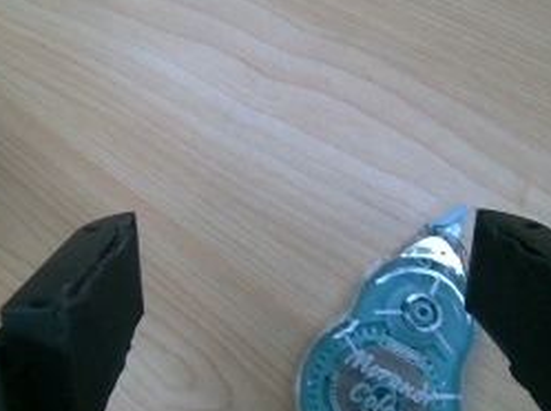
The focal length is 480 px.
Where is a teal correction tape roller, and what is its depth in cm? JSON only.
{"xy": [392, 376], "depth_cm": 14.2}
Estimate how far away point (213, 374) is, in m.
0.157
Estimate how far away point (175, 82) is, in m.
0.194
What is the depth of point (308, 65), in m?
0.196
